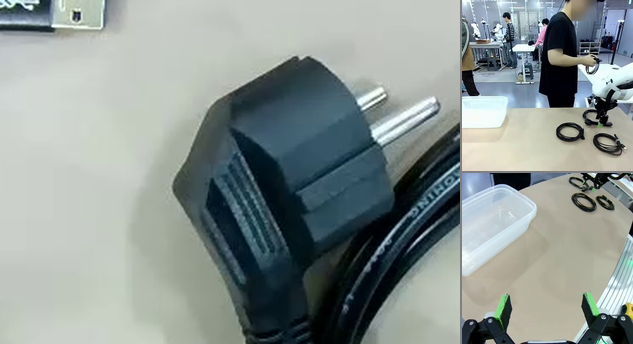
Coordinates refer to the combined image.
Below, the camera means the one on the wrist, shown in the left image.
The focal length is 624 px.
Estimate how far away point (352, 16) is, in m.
0.134
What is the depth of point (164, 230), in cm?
14.7
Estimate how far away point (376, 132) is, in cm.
13.8
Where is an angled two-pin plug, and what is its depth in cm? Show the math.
Location: (268, 194)
Opposite edges: (217, 264), (390, 184)
Apparent size = sqrt((390 - 217)^2 + (264 - 184)^2) = 191 px
Real size: about 3.7 cm
Depth = focal length * real size / apparent size = 624 * 3.7 / 191 = 12.1 cm
